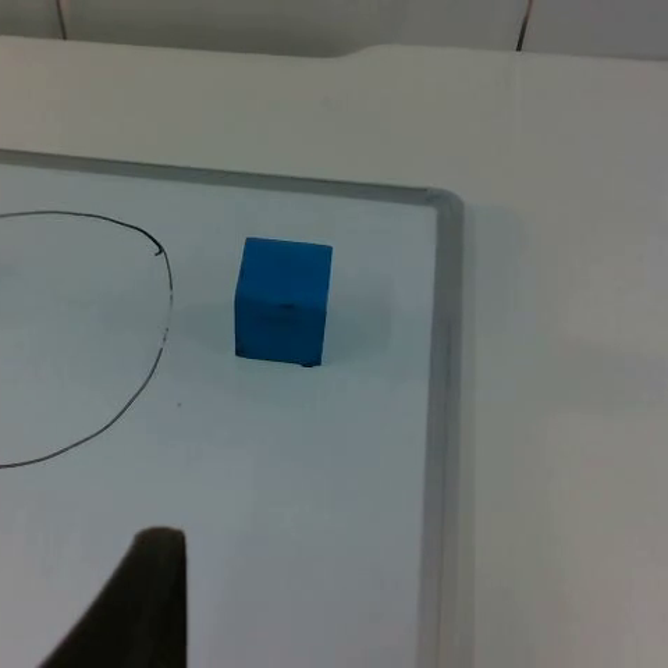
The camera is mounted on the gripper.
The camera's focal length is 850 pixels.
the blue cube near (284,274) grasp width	48 millimetres
